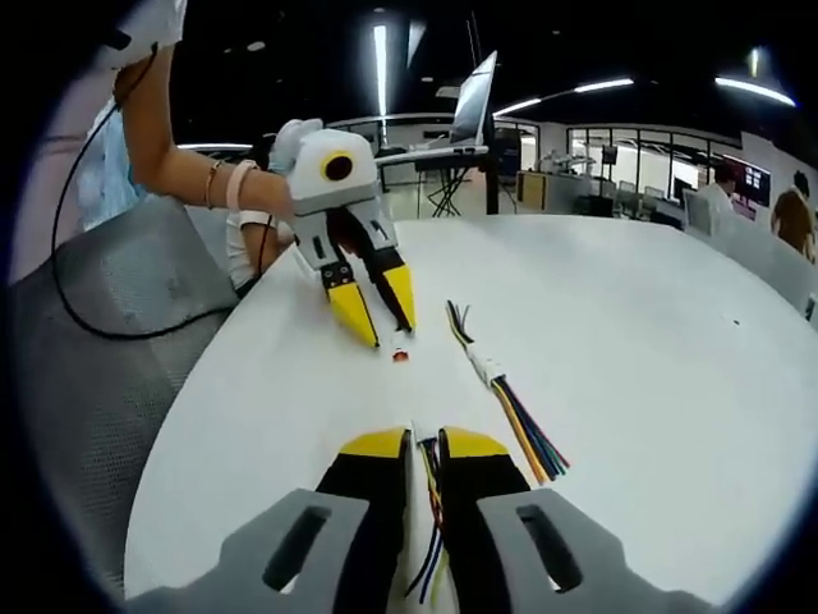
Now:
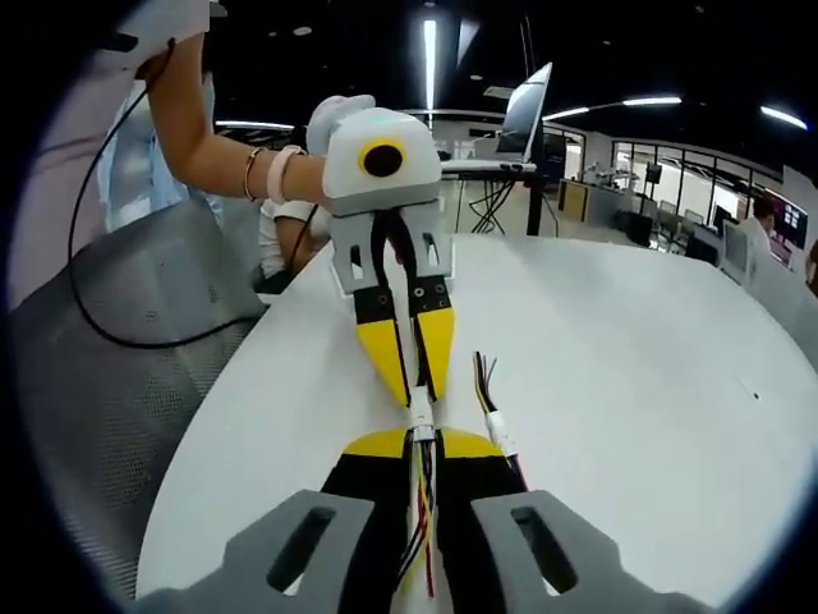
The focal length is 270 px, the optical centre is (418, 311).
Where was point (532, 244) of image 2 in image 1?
[492, 222]
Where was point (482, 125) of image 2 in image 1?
[436, 127]
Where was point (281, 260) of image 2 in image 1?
[250, 269]
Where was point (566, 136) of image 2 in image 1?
[520, 128]
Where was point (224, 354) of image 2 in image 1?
[200, 344]
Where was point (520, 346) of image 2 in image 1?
[490, 295]
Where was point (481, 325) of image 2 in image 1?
[449, 284]
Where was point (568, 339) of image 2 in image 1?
[536, 287]
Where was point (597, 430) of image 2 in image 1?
[581, 355]
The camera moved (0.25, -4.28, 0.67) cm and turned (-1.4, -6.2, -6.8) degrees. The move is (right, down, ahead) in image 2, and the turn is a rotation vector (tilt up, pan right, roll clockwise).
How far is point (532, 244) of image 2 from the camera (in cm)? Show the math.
Match in image 1: (492, 222)
Lens distortion: too large to triangulate
Depth ≈ 48.9 cm
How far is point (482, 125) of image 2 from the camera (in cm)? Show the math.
Match in image 1: (436, 127)
Lens distortion: too large to triangulate
Depth ≈ 453.9 cm
